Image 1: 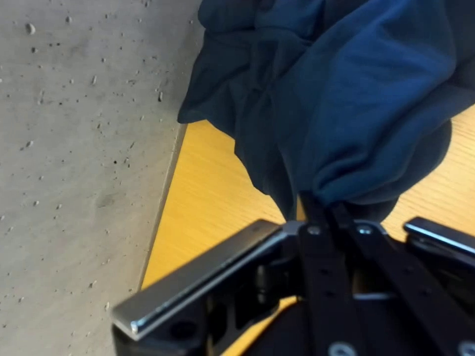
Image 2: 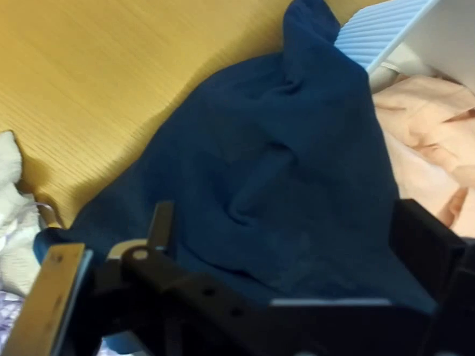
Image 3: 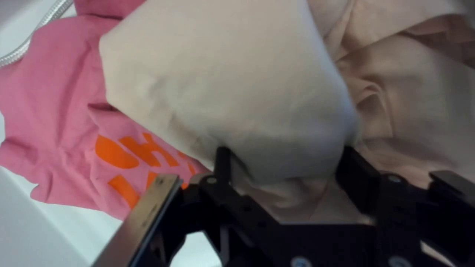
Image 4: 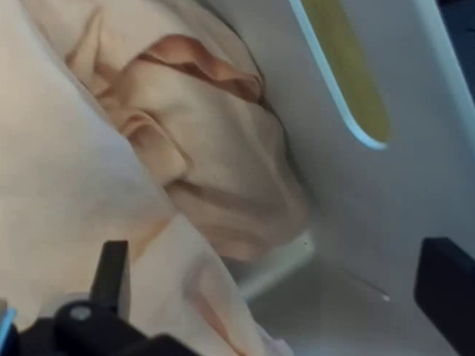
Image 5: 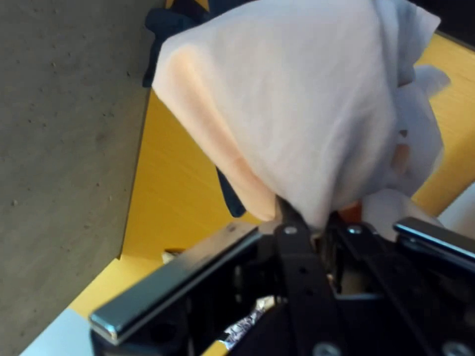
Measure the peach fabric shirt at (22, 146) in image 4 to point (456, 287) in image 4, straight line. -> Close to 15.9 cm.
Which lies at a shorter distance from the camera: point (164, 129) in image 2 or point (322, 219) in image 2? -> Going with point (322, 219) in image 2.
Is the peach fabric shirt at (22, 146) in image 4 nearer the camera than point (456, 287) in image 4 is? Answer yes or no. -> No.
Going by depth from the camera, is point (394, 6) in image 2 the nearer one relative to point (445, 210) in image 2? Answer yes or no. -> Yes.
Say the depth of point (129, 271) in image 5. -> Depth: 95.3 cm.
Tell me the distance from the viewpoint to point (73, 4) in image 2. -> Somewhere near 37.5 cm.
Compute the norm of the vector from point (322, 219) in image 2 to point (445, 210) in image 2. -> Straight line: 16.1 cm.
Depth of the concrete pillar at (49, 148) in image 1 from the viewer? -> Somewhere near 25.0 cm.
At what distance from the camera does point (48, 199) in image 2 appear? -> Depth: 43.4 cm.
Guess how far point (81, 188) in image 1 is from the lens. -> Around 30.0 cm.
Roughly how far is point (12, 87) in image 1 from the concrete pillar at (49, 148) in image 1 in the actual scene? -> Roughly 5.3 cm.
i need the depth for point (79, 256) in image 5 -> Depth: 71.9 cm.
